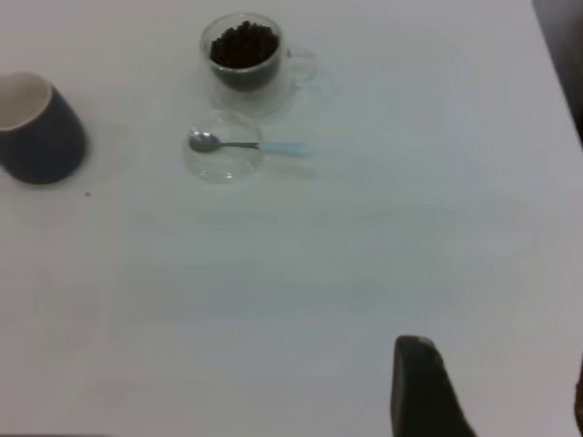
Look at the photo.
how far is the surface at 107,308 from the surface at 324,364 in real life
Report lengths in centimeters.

19.9 cm.

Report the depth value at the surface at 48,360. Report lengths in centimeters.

47.6 cm.

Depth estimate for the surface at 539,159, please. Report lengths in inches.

21.5 in.

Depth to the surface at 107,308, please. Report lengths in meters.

0.496 m.

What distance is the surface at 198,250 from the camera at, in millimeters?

520 mm.

